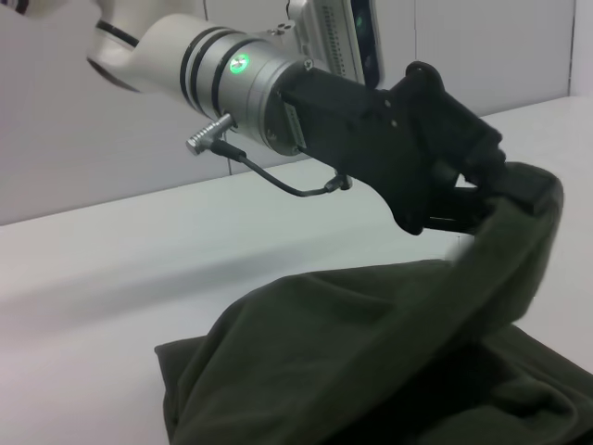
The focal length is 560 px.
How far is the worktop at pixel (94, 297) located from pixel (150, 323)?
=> 9.7 centimeters.
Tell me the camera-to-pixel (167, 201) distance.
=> 85.0 centimeters.
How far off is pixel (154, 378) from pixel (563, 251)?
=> 39.3 centimeters.
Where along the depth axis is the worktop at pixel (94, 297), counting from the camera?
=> 56.6 centimeters.
